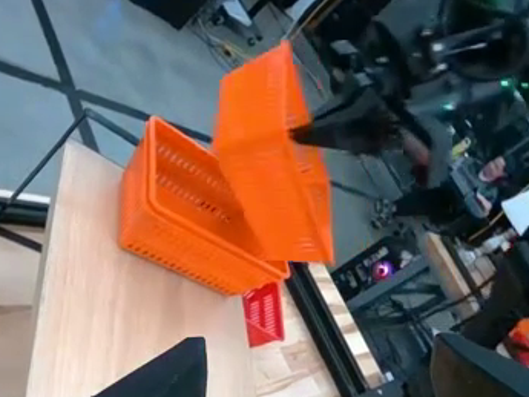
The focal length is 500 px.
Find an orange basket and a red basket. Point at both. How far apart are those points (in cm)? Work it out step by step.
Orange basket: pixel (273, 167), depth ≈ 39.1 cm
Red basket: pixel (270, 330), depth ≈ 71.9 cm
Gap across the image ≈ 16.6 cm
Depth gap = 71.9 - 39.1 = 32.8 cm
Straight-line distance = √(gap across the image² + depth gap²) = √(16.6² + 32.8²) = 36.8 cm
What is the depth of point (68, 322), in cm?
32.8
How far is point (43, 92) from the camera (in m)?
2.122
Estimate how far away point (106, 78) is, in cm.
254.8
